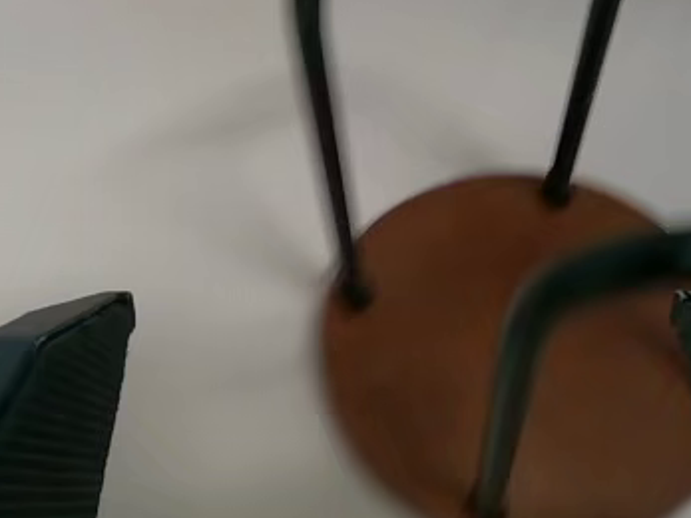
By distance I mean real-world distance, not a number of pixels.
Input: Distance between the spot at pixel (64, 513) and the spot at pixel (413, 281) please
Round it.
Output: Close to 15cm.
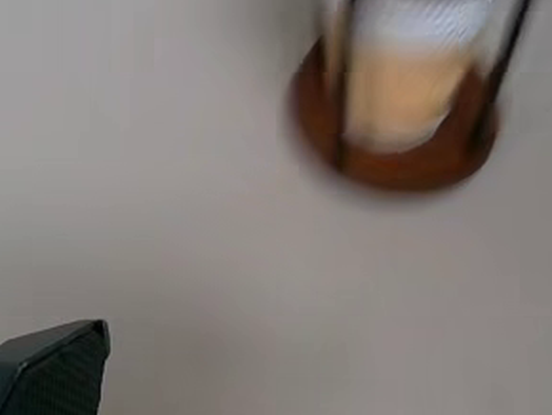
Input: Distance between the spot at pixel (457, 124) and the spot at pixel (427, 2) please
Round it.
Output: Close to 10cm.
